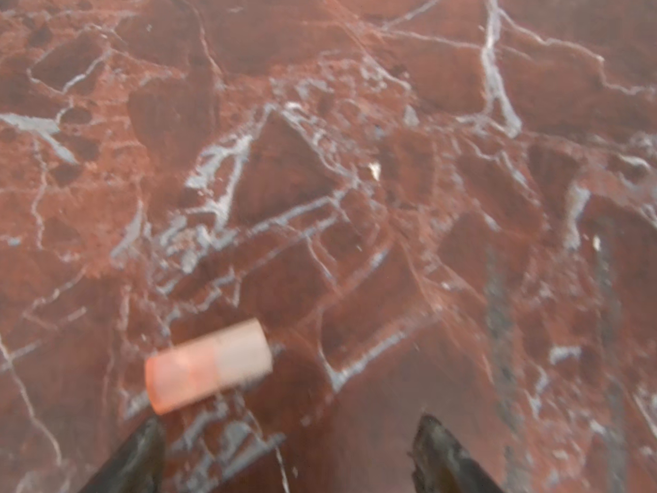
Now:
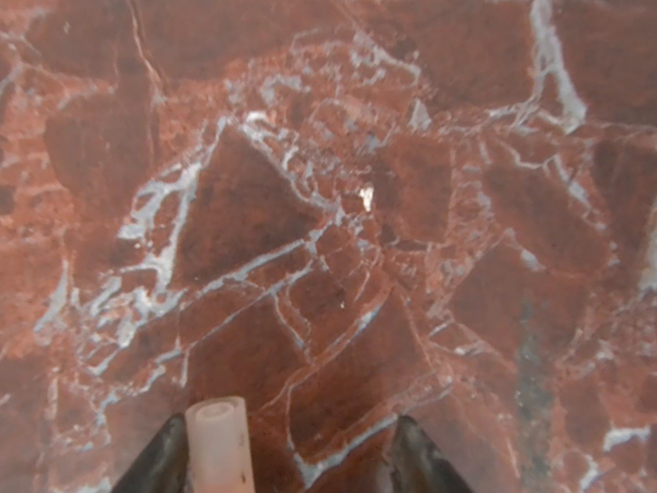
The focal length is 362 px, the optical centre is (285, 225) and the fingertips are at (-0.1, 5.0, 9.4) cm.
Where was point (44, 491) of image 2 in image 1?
[113, 392]
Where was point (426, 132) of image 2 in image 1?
[416, 128]
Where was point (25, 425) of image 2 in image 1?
[98, 334]
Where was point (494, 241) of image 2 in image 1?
[465, 208]
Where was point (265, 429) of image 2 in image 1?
[301, 342]
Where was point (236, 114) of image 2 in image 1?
[278, 102]
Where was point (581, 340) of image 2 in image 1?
[529, 282]
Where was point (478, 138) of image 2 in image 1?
[451, 135]
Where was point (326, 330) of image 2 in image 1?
[347, 266]
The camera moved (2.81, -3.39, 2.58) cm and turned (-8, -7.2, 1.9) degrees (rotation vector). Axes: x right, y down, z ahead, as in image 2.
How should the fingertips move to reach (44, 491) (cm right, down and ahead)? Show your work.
Same point in image 1: (113, 392)
Lens distortion: small
Without the rotation = (113, 392) rotated by (8, 7.2, -1.9) degrees = (177, 332)
Shift in y = 332 − 491 = -159 px
Pixels from centre = 332 − 225 = 107 px
Depth = (focal length × move down − pixels from centre × move ahead) ÷ shift = (362 × (-3.39) − 107 × 2.58) ÷ (-159) = (-1227.18 − 276.06) ÷ (-159) = -1503.24 ÷ (-159) = 9.5 cm
Right of the camera ≈ -6.3 cm
Down from the camera ≈ 6.5 cm
Offset = (right, down, depth) − fingertips = (-6.3, 6.5, 9.5) − (-0.1, 5.0, 9.4) = (-6.2, 1.5, 0.1) cm
Between the fingers? no
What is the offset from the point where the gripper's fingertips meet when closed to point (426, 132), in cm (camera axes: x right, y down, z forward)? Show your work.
Same point in image 1: (416, 128)
Lens distortion: small
Without the rotation = (416, 128) rotated by (8, 7.2, -1.9) degrees = (474, 58)
Shift in y = 58 − 132 = -74 px
Pixels from centre = 58 − 225 = -167 px
Depth = (focal length × move down − pixels from centre × move ahead) ÷ shift = (362 × (-3.39) − (-167) × 2.58) ÷ (-74) = (-1227.18 − (-430.86)) ÷ (-74) = -796.32 ÷ (-74) = 10.8 cm
Right of the camera ≈ 4.2 cm
Down from the camera ≈ -2.6 cm
Offset = (right, down, depth) − fingertips = (4.2, -2.6, 10.8) − (-0.1, 5.0, 9.4) = (4.3, -7.6, 1.4) cm
Between the fingers? no
